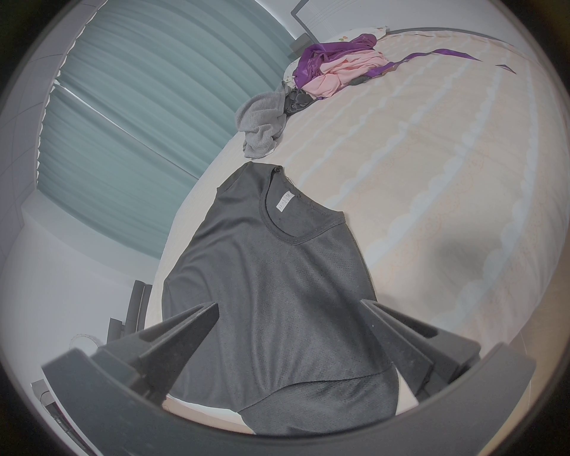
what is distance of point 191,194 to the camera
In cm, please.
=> ~108.6 centimeters
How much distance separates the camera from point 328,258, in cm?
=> ~14.4 centimeters
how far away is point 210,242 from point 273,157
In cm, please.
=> ~24.8 centimeters
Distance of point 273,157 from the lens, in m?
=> ~0.335 meters
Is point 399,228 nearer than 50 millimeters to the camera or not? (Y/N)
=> N
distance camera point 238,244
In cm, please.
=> ~25.5 centimeters
